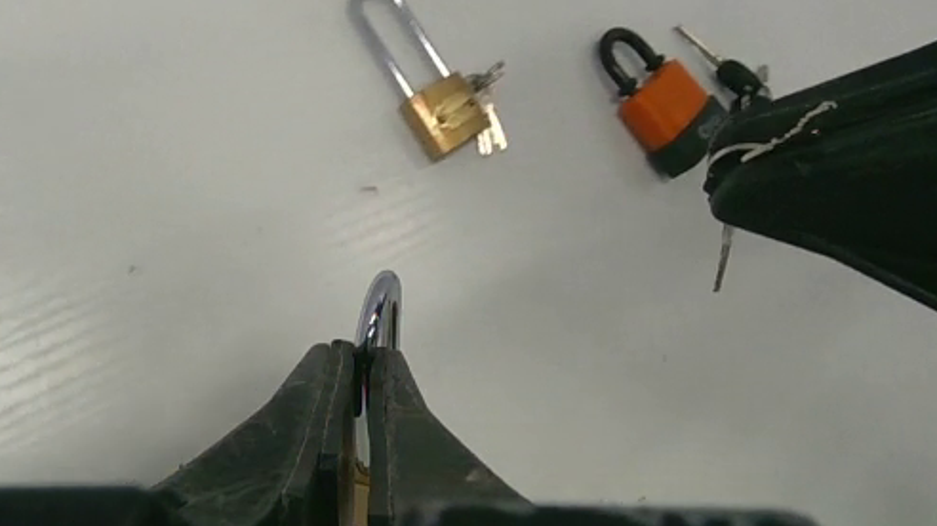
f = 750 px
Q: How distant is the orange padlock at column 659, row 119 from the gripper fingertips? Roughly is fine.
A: about 0.25 meters
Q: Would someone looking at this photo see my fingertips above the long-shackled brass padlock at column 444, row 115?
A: no
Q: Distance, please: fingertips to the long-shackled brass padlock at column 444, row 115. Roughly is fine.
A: about 0.16 meters
